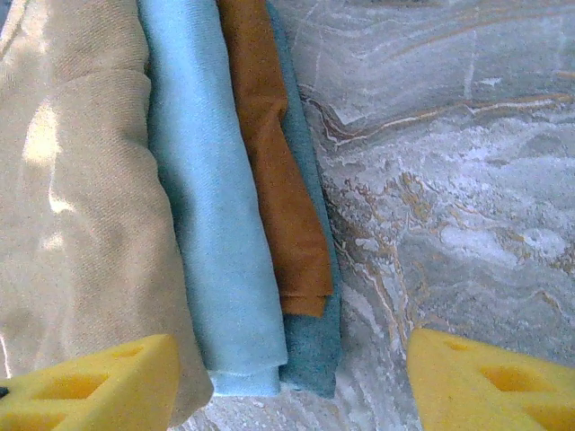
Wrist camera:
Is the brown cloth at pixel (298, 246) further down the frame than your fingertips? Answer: No.
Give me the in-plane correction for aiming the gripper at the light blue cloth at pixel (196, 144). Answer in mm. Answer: 48 mm left and 29 mm up in the tool frame.
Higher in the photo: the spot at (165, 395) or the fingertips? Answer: In the photo, the fingertips appear higher than the spot at (165, 395).
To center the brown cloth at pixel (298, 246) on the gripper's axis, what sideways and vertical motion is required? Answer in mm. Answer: In the gripper frame, pointing the fingers straight at the brown cloth at pixel (298, 246) calls for a shift of 5 mm right and 33 mm down.
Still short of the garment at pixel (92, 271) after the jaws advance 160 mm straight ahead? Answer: No
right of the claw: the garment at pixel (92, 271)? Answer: No
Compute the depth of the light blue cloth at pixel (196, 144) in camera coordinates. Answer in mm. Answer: The depth is 178 mm.
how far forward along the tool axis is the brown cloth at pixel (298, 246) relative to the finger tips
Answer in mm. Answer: Still 111 mm.
